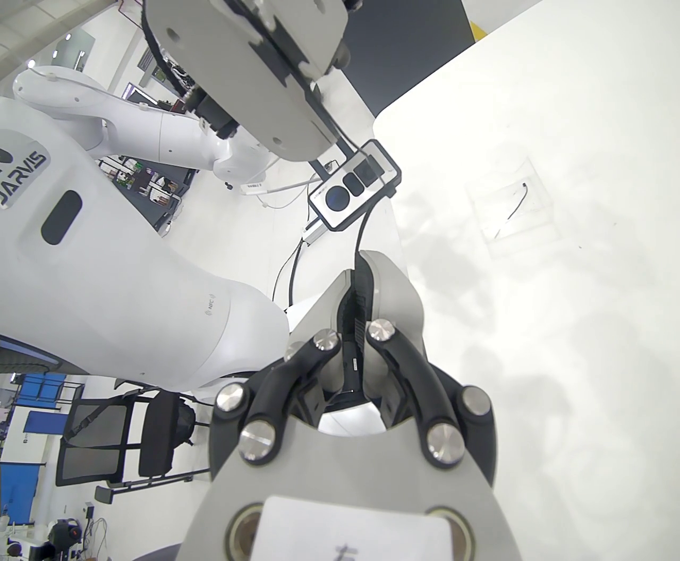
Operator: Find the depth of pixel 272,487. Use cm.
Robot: roughly 5.2 centimeters
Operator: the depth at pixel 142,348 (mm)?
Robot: roughly 349 millimeters
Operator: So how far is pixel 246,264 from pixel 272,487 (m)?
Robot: roughly 2.363 meters
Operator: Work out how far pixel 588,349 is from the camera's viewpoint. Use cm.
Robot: roughly 27.2 centimeters
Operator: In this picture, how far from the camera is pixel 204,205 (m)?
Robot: roughly 3.668 meters
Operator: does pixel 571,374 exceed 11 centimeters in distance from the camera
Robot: yes
